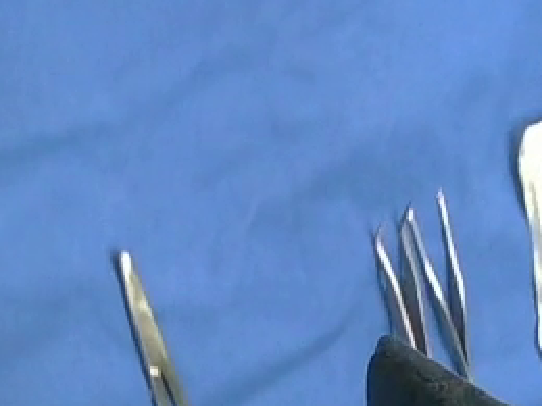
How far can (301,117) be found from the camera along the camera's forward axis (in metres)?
0.289

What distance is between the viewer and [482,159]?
0.342 m

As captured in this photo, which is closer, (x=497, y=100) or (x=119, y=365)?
(x=119, y=365)

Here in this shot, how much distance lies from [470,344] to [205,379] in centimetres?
13.1

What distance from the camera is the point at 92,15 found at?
24.1 cm

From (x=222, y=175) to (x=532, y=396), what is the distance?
204mm

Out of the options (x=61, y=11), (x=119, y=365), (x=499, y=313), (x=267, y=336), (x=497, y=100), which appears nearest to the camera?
(x=61, y=11)

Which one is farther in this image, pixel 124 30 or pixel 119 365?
pixel 119 365

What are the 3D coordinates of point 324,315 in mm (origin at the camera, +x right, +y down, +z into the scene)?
(20, 43, 313)

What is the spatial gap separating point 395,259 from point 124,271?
0.118 m

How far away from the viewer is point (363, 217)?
0.314m

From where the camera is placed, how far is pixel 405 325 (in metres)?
0.333

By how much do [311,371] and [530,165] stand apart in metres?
0.126

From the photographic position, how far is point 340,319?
318 mm

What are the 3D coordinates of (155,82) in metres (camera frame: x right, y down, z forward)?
(-0.037, -0.038, 0.256)

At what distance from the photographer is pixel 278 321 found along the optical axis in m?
0.302

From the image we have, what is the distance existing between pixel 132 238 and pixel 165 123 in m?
0.038

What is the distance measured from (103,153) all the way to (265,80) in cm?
6.2

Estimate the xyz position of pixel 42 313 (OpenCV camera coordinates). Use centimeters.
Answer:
(-7.1, 3.4, 24.8)

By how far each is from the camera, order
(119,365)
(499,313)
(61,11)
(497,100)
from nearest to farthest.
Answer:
1. (61,11)
2. (119,365)
3. (497,100)
4. (499,313)

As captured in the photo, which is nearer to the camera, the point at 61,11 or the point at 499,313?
the point at 61,11

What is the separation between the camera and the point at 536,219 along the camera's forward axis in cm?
36.2

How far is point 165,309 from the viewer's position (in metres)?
0.274
